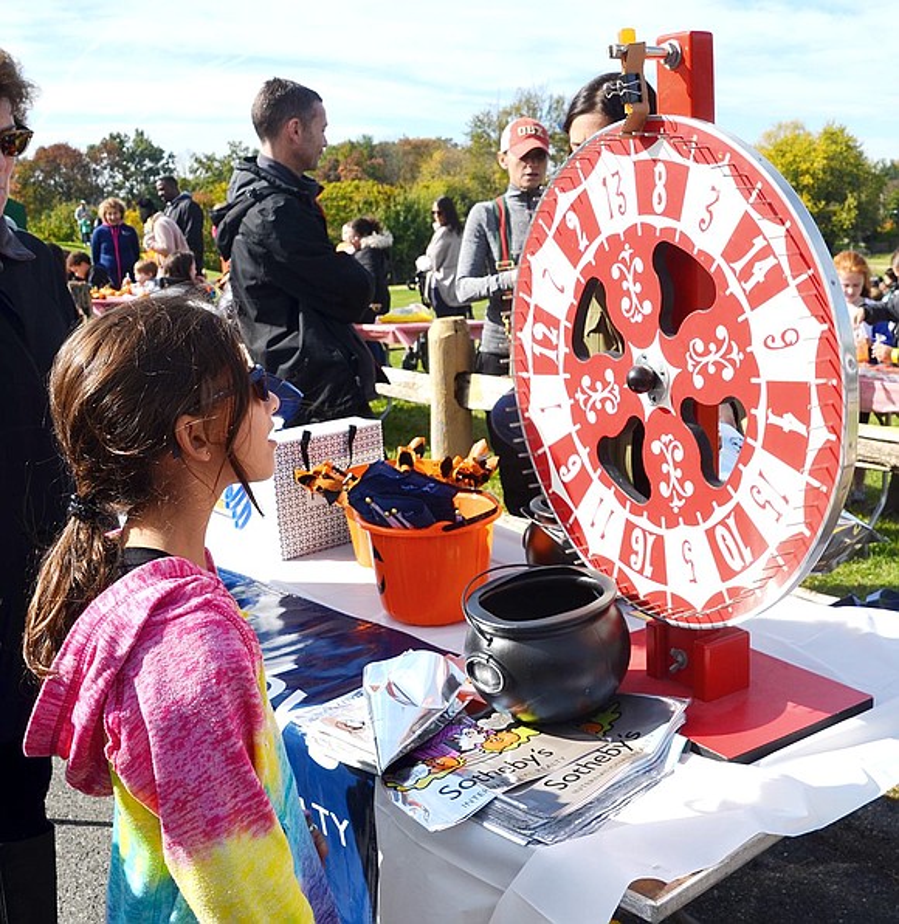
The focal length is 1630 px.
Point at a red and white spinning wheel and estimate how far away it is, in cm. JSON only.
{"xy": [681, 358], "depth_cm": 191.3}
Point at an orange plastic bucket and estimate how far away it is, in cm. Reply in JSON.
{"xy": [430, 561], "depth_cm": 230.5}
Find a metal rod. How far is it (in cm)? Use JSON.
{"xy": [654, 53], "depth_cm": 190.3}
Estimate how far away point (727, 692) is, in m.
2.018
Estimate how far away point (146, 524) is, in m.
1.779
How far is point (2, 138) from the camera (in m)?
2.153
